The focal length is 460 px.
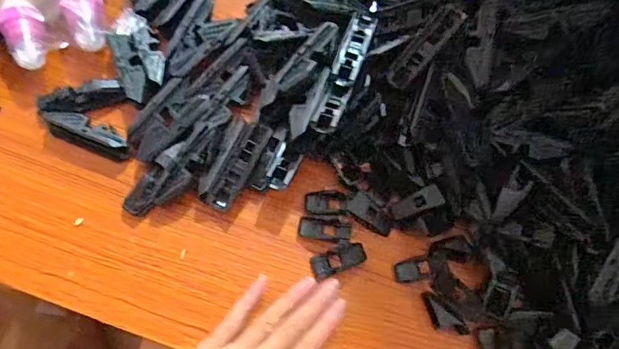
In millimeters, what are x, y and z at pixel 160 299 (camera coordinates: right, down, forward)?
(-112, 94, 349)

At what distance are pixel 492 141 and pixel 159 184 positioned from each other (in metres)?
0.252

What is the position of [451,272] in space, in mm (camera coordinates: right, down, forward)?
(107, 74, 351)

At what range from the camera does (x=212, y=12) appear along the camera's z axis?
1.332 feet

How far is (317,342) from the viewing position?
33.2cm

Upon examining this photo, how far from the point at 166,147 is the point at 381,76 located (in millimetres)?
178

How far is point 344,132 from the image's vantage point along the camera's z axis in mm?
375

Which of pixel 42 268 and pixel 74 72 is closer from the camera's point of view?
pixel 42 268

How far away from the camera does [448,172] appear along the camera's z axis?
35.8cm

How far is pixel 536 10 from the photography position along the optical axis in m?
0.358

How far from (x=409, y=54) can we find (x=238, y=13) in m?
0.159

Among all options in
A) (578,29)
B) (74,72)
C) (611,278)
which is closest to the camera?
(611,278)

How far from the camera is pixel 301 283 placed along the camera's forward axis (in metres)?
0.347

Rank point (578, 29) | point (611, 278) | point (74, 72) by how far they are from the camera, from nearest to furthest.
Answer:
point (611, 278), point (578, 29), point (74, 72)

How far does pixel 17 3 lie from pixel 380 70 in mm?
292

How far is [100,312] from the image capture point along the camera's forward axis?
342 mm

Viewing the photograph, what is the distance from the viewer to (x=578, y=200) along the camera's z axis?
33.5cm

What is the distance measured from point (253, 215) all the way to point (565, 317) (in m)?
0.238

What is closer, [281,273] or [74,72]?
[281,273]

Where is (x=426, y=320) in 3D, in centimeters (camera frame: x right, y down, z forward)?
(8.8, 10.9, 34.8)

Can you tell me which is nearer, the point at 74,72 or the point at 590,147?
the point at 590,147

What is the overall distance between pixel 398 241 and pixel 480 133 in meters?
0.102

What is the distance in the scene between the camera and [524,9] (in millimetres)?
359
